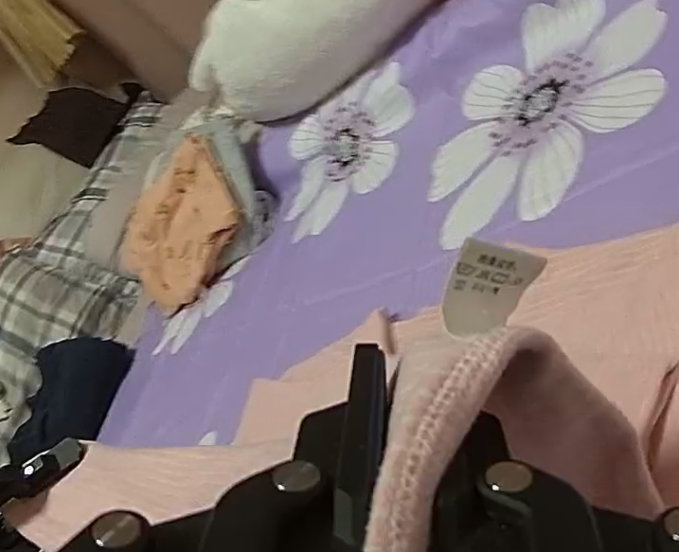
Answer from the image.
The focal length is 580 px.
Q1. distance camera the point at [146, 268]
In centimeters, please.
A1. The camera is 91.6 centimeters from the point at [146, 268].

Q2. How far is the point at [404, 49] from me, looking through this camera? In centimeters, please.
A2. Estimated at 61.5 centimeters.

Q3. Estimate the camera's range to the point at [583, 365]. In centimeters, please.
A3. Maybe 25.5 centimeters.

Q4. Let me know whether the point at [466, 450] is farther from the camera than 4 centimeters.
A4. yep

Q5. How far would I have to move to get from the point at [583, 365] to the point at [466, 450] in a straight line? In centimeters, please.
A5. About 18.2 centimeters apart.

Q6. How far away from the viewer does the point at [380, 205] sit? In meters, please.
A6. Somewhere near 0.565 meters.

